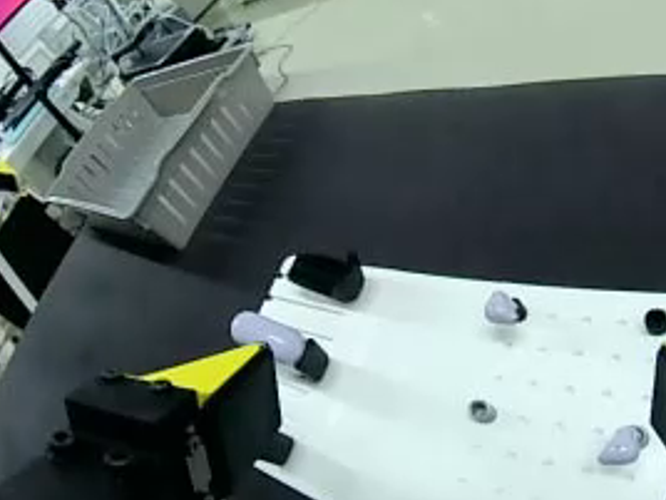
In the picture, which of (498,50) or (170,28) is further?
(170,28)

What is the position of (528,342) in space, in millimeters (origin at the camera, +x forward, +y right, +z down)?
(266, 102, 51)

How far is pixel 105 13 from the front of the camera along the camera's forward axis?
2643mm

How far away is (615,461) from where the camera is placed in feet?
0.641

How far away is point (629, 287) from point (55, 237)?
5.101ft

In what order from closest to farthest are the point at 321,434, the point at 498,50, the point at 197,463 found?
the point at 197,463, the point at 321,434, the point at 498,50

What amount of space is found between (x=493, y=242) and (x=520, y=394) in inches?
4.16

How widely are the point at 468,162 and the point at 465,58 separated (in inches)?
63.30

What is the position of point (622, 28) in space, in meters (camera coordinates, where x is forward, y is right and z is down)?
(1.421, 0.926, -0.723)

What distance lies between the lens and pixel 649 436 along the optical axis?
0.656ft

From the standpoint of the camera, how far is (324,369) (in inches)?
12.95

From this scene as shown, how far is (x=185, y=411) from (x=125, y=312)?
49.9cm

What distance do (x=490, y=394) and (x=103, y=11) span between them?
3.107m

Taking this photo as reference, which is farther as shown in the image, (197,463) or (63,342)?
(63,342)

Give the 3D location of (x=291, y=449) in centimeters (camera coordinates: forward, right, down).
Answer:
(31.5, -3.1, 12.4)

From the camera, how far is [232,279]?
456 mm

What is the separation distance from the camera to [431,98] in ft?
1.452

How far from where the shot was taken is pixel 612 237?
27.1 centimetres

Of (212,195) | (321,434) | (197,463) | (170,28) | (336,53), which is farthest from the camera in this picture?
(170,28)

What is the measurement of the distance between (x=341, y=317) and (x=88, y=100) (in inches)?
92.75

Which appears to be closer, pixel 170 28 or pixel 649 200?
pixel 649 200

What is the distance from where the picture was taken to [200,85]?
2.238 ft

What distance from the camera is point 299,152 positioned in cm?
51.2
